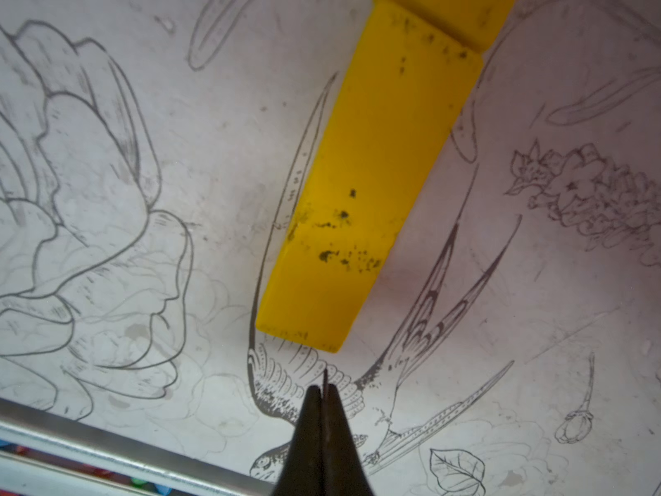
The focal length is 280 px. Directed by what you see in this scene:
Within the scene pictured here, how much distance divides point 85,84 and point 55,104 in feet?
0.035

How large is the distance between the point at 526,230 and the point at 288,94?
0.094m

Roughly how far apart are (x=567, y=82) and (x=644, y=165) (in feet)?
0.143

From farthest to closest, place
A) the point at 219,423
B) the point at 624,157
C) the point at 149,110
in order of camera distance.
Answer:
the point at 219,423, the point at 624,157, the point at 149,110

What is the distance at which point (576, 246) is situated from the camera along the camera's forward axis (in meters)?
0.109

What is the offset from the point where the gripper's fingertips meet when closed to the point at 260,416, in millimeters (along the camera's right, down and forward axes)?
(-29, 20, 27)

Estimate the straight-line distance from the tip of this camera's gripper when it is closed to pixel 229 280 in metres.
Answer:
0.051

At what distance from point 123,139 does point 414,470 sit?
184 mm

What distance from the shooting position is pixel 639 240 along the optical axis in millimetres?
111

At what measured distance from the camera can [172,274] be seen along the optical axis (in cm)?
9.6

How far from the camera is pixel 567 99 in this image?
8.9 cm

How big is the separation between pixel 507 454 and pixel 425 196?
5.56 inches

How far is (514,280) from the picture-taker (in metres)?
0.112

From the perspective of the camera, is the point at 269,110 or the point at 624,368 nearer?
the point at 269,110

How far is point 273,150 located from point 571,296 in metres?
0.129

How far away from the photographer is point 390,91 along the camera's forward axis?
70 mm

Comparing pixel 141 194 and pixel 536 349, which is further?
pixel 536 349

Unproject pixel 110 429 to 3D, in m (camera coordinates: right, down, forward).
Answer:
(-0.094, 0.072, 0.117)

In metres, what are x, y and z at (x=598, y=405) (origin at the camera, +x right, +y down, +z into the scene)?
(0.132, 0.072, 0.143)

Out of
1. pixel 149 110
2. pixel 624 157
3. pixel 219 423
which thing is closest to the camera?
pixel 149 110

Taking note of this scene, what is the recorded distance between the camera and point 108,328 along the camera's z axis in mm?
100

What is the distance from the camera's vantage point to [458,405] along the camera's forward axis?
13.3 centimetres

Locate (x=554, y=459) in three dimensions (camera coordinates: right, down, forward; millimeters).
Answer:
(119, 105, 155)

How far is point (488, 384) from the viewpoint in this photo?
0.130 metres

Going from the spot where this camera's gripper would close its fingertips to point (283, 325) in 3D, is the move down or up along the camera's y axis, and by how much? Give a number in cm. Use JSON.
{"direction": "up", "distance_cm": 2.5}

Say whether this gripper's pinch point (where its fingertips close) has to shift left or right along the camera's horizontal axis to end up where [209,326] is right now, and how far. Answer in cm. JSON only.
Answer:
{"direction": "left", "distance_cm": 4.3}

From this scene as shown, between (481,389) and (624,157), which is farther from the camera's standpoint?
(481,389)
